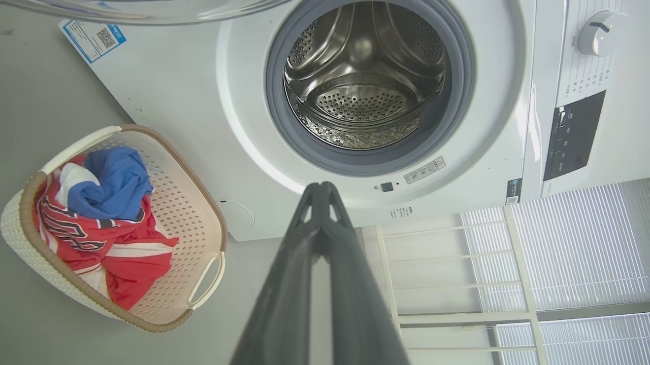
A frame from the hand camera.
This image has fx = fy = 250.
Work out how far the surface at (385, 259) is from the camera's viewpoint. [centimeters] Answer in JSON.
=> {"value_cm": 208}
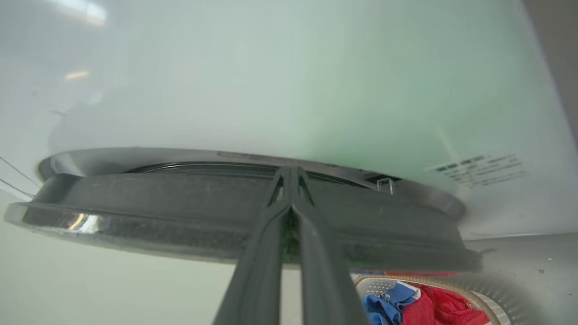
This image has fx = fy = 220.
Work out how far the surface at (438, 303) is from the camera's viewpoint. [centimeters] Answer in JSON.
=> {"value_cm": 48}
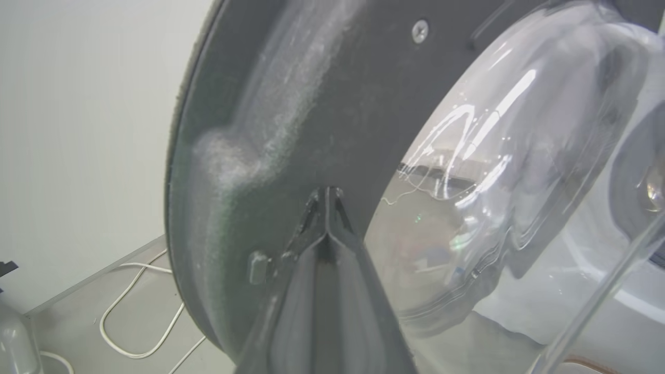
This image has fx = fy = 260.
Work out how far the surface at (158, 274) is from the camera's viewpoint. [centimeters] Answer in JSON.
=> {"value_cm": 76}
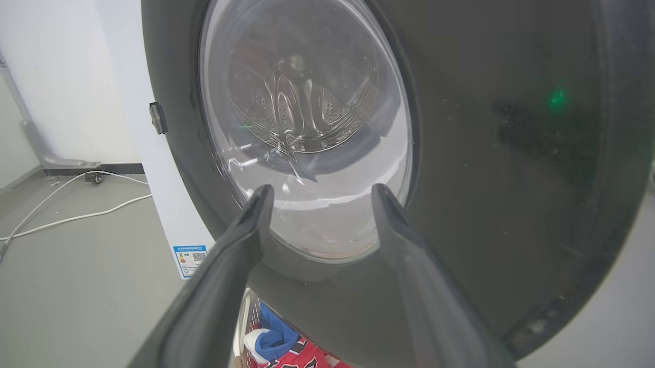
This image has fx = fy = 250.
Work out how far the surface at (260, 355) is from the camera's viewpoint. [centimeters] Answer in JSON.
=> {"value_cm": 37}
